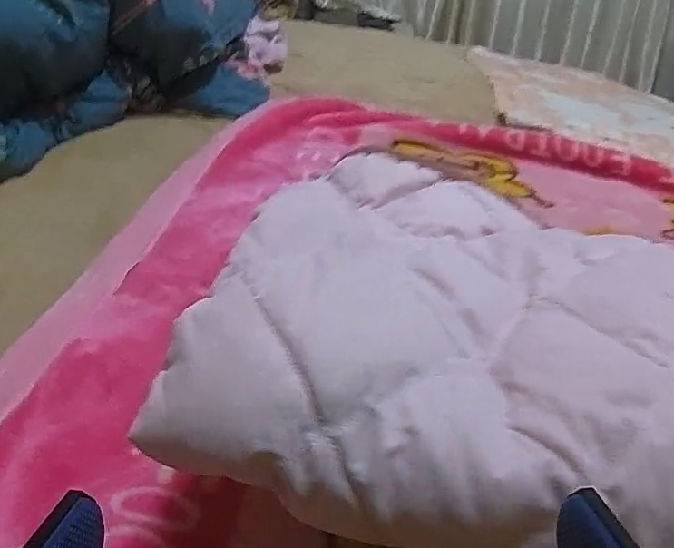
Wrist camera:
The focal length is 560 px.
Seen from the camera, the surface at column 615, row 61 lies at a depth of 258.6 centimetres.
Looking through the camera, the surface at column 200, row 318 is about 19.7 centimetres away.
Depth-wise, of the surface at column 615, row 11 and the surface at column 532, row 187, the nearer is the surface at column 532, row 187.
Measured from the camera, the surface at column 266, row 412 is 17.8 centimetres away.
The surface at column 487, row 80 lies at roughly 128.2 centimetres from the camera.
In camera coordinates, the surface at column 325, row 446 has a depth of 17.7 centimetres.
